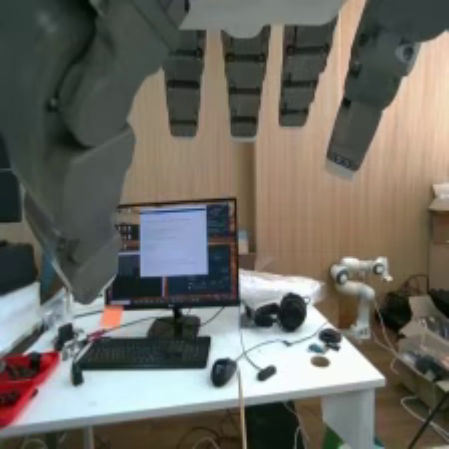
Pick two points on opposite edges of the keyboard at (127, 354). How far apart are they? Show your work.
Physical size: about 43.5 cm
Endpoints: (83, 355), (207, 353)
Size in the image = sqrt((207 - 83)^2 + (355 - 353)^2) = 124 px
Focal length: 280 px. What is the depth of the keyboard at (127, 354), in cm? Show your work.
Distance = focal length * physical size / size in the image = 280 * 43.5 / 124 = 98.2 cm
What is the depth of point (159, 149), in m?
2.785
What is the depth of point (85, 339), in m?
1.063
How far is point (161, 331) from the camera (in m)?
1.082
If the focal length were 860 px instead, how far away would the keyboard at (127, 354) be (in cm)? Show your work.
Distance = focal length * physical size / size in the image = 860 * 43.5 / 124 = 301.7 cm
